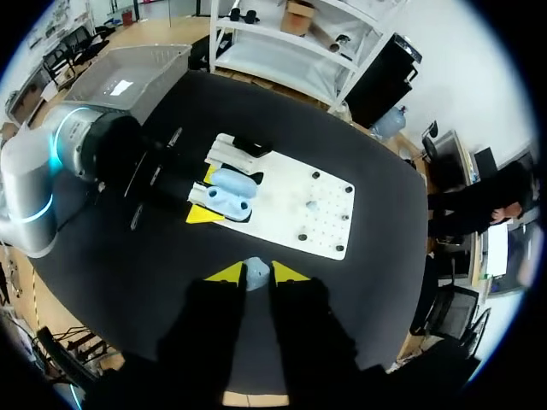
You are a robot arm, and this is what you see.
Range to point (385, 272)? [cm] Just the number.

32.1

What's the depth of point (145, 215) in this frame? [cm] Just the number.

25.3

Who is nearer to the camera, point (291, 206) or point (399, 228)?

point (291, 206)

